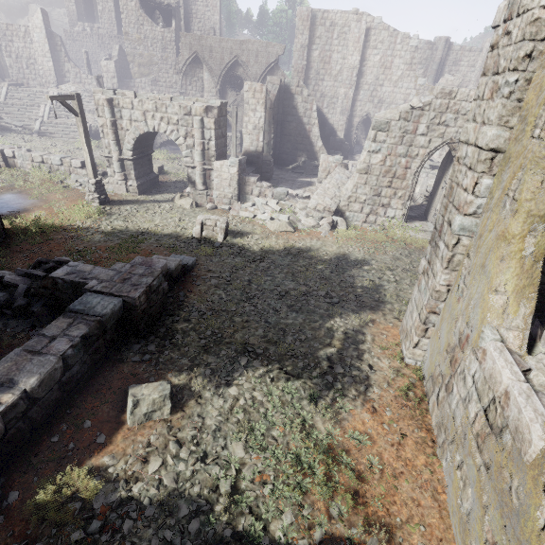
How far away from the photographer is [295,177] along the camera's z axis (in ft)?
70.0

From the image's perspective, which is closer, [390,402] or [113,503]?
[113,503]

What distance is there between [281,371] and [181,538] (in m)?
3.19

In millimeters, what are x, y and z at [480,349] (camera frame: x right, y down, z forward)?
(3090, 1139, 4429)

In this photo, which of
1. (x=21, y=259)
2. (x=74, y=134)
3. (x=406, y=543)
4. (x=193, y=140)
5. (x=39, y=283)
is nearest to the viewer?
(x=406, y=543)

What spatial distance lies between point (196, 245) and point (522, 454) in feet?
35.8

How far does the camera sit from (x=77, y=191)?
16.3 m

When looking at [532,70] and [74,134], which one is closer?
[532,70]

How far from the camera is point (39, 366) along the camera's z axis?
5051mm

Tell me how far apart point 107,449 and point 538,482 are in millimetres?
5688

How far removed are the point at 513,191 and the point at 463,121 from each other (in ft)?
33.5

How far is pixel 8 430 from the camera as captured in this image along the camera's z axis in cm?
463

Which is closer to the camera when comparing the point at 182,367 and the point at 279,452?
the point at 279,452

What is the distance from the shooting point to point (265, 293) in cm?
923

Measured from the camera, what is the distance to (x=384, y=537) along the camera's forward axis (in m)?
4.16

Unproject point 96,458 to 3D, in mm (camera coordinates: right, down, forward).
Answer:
(-2734, 2898, 4905)

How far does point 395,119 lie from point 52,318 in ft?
45.9

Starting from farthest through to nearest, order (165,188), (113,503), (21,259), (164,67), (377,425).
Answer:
(164,67) → (165,188) → (21,259) → (377,425) → (113,503)

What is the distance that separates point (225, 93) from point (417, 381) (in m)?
33.8

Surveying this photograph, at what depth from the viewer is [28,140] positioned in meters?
23.2

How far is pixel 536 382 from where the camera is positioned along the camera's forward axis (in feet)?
12.5

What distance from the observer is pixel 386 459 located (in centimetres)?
508

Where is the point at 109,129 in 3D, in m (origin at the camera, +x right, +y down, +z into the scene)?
(-8.15, -7.20, 15.25)
